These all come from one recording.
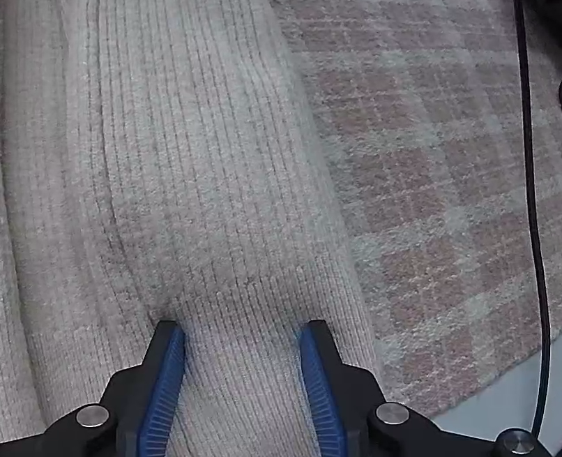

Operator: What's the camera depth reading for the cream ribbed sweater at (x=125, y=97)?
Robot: ~12.2 centimeters.
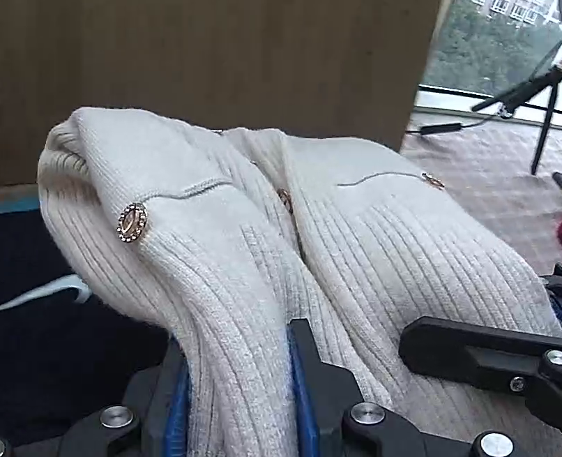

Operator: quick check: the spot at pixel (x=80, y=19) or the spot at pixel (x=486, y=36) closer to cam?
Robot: The spot at pixel (x=80, y=19).
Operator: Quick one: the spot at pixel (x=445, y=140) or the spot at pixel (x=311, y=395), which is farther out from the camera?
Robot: The spot at pixel (x=445, y=140).
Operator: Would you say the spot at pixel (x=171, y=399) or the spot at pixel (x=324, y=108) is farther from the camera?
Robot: The spot at pixel (x=324, y=108).
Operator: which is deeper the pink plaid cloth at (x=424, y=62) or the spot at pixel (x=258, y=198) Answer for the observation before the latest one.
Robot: The pink plaid cloth at (x=424, y=62).
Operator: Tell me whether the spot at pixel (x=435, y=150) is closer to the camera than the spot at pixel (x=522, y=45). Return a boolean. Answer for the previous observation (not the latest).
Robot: True
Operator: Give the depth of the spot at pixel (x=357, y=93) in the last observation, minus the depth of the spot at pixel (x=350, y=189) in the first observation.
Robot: 29.9 centimeters.
